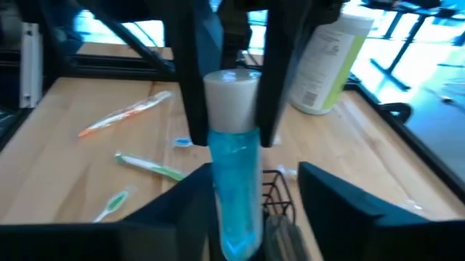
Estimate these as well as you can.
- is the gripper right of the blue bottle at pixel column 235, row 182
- Yep.
